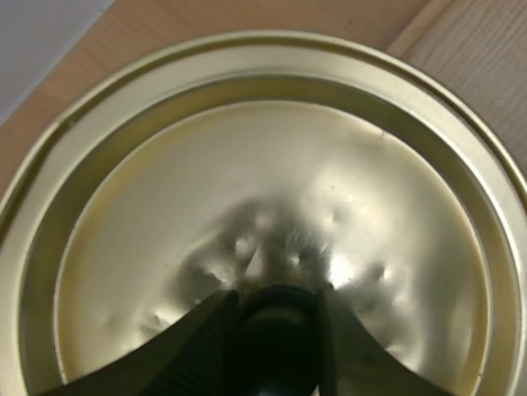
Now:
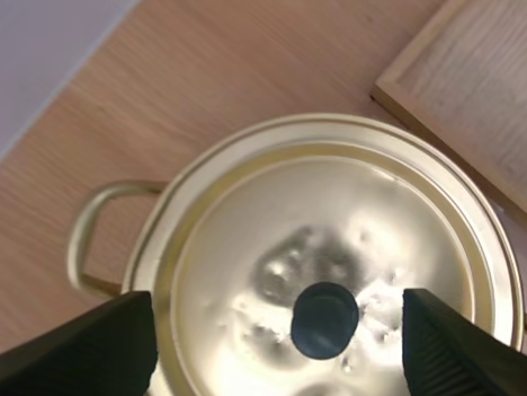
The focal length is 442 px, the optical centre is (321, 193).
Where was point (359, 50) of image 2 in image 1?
hidden
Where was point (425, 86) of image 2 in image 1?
hidden
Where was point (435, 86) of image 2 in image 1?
hidden
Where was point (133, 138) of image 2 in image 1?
hidden
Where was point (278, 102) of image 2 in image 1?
hidden
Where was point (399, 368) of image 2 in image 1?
hidden
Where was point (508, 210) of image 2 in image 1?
hidden
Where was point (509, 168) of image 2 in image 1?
hidden
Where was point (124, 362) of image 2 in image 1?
on the gripper
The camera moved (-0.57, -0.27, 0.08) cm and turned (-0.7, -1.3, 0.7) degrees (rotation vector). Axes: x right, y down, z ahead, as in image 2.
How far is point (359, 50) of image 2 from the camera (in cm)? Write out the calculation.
In image 1: hidden, so can't triangulate
Estimated depth: about 24.4 cm
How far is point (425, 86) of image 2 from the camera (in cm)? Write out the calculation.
In image 1: hidden, so can't triangulate
Estimated depth: about 23.7 cm
